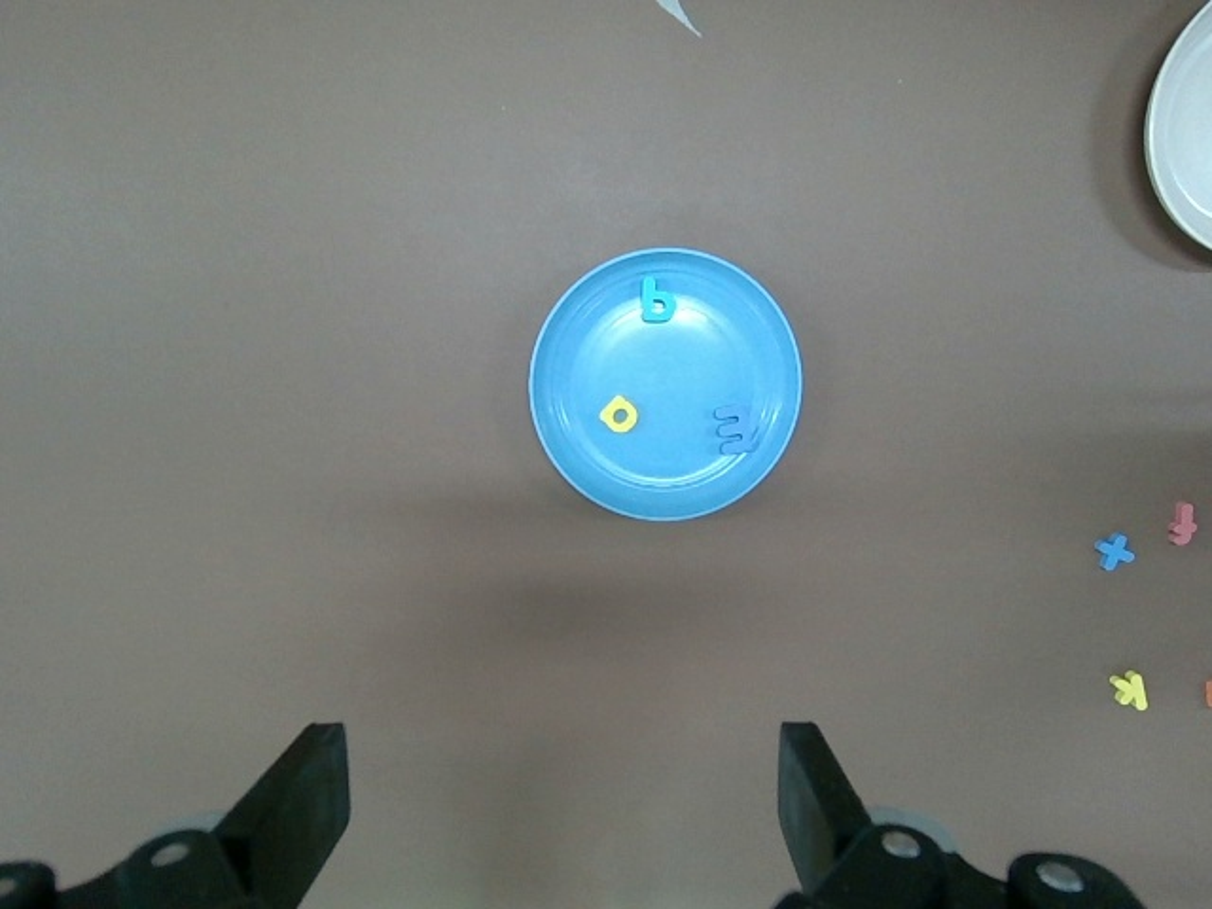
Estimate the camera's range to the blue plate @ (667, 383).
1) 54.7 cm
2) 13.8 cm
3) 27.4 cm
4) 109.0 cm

1)

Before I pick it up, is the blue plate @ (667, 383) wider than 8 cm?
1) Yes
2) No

1)

